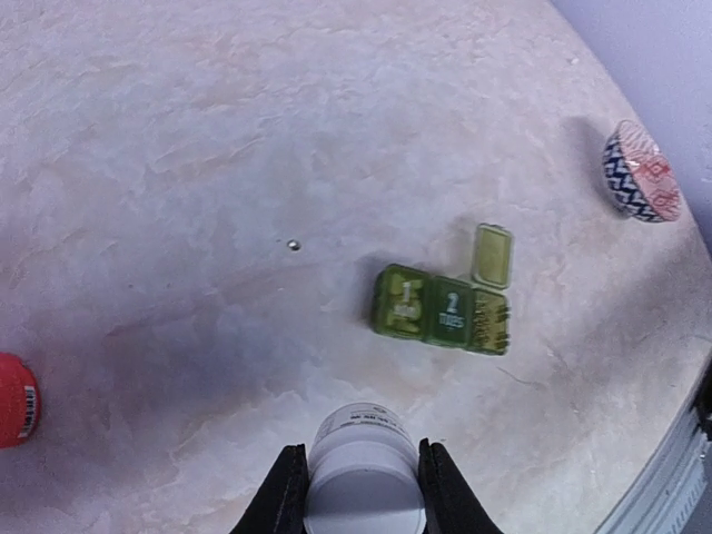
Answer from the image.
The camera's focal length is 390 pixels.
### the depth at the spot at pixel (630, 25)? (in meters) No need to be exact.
0.47 m

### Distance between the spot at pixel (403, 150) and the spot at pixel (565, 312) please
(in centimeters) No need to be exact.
18 cm

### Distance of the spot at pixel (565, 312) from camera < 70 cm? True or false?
True

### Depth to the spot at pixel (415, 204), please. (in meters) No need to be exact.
0.27 m

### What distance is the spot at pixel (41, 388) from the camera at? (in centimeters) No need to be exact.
16 cm

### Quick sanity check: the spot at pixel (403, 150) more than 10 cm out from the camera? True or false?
True

